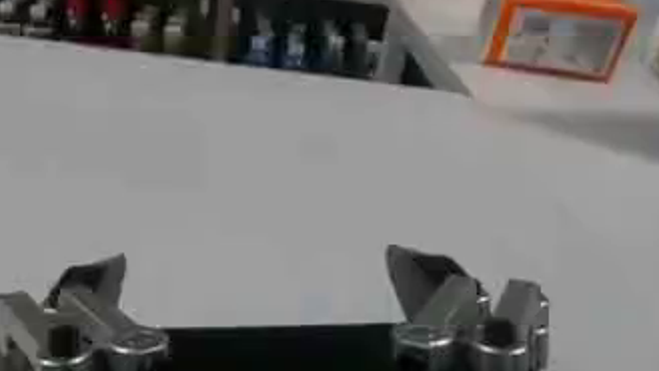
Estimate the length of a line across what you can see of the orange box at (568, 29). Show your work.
True size ~ 15.6 cm
Endpoints: (482, 16), (627, 38)
Size in the image = sqrt((627 - 482)**2 + (38 - 16)**2) = 147 px
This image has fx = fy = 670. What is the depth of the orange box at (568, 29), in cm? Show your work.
Depth = focal length * true size / size in the image = 670 * 15.6 / 147 = 71.1 cm
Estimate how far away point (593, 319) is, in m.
0.365
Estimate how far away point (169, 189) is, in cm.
42.9
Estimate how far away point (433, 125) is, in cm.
58.1
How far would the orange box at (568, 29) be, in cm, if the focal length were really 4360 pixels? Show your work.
Depth = focal length * true size / size in the image = 4360 * 15.6 / 147 = 462.7 cm
